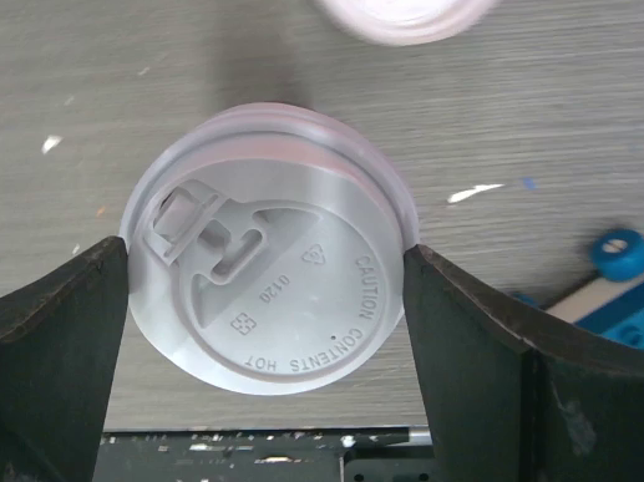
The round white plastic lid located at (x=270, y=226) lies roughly 0.011 m from the fingertips.
